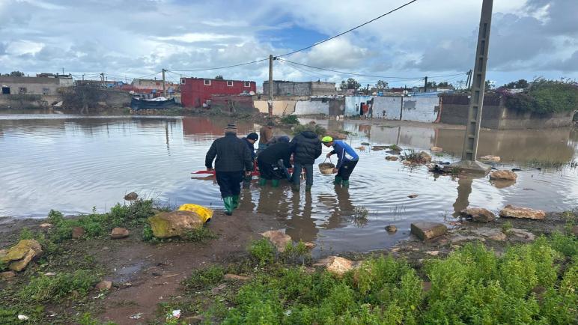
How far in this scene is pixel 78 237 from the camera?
18.3 feet

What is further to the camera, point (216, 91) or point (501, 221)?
point (216, 91)

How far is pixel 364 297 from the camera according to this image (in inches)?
148

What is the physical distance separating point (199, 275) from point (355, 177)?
23.4 feet

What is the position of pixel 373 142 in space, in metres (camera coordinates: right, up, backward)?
(4.56, 1.06, -19.36)

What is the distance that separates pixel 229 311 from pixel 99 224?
146 inches

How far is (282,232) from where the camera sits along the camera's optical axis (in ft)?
19.0

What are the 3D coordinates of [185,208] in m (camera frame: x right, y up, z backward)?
(-1.74, -0.77, -6.05)

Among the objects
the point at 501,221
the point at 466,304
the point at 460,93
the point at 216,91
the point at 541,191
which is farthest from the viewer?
the point at 216,91

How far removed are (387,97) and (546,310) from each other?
113ft

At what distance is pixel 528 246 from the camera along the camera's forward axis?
4.43m

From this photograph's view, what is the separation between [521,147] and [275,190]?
50.5ft

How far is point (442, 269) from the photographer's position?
3592mm

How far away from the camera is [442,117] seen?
3100cm

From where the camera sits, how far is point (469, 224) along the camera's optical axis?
277 inches

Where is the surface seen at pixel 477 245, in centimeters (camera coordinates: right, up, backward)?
(263, -115, -503)

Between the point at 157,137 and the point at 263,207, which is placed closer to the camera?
the point at 263,207

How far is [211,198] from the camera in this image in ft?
27.4

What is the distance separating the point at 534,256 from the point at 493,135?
2151 cm

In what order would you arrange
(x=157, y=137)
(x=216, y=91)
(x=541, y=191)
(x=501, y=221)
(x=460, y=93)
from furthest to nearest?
(x=216, y=91) > (x=460, y=93) > (x=157, y=137) > (x=541, y=191) > (x=501, y=221)

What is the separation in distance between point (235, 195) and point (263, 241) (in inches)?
89.1

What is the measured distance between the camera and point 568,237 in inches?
224

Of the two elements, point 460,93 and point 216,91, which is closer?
point 460,93
